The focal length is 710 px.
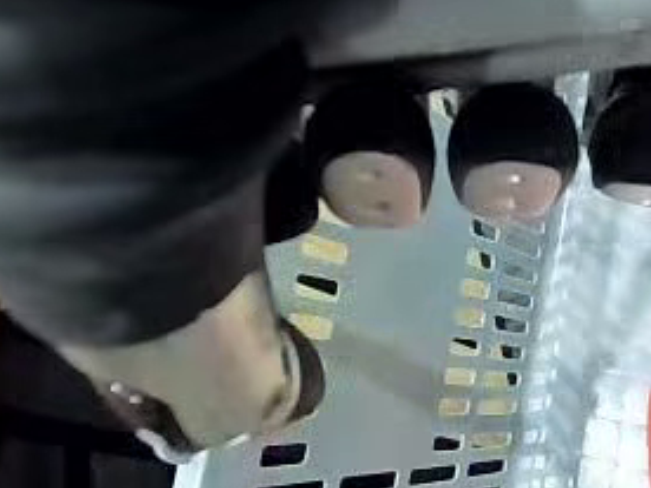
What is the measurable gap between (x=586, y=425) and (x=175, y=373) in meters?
0.272

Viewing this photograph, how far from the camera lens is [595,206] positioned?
1.085 feet

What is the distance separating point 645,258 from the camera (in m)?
0.313

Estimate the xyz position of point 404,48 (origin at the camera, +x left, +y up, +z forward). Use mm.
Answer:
(-8, 19, 68)

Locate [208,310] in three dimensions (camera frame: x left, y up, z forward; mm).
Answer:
(13, -7, 81)

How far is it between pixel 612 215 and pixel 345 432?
0.559 ft

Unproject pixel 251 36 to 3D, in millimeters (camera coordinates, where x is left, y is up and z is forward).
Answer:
(6, 17, 60)

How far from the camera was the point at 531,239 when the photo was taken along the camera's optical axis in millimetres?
326

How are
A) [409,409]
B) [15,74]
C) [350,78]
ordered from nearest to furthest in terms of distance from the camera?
1. [15,74]
2. [350,78]
3. [409,409]

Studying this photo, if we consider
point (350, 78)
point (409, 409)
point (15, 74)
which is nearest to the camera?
point (15, 74)

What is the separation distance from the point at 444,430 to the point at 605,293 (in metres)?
0.103

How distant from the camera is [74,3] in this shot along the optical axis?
0.050 meters

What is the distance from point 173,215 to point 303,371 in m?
0.061

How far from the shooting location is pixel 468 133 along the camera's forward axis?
0.334 feet

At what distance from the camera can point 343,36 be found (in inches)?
2.67

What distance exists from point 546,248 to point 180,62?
0.991 feet

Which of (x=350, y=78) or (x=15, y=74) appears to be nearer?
(x=15, y=74)

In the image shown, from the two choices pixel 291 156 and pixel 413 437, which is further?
pixel 413 437

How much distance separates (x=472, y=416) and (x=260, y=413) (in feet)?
0.695

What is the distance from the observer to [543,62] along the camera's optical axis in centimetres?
8.1

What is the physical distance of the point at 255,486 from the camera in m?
0.217

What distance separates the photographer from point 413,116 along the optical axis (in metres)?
0.100

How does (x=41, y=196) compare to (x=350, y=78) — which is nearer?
(x=41, y=196)
